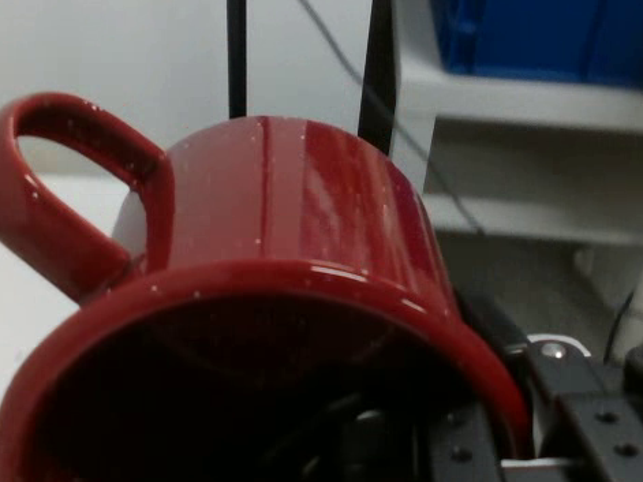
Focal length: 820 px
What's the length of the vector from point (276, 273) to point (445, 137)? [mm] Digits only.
1330
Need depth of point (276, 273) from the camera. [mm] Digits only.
123
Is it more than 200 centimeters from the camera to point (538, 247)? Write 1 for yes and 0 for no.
0
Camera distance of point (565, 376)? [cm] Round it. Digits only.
14
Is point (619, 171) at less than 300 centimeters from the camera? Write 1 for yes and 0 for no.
1
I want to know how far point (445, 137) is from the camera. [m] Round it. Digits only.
1.42
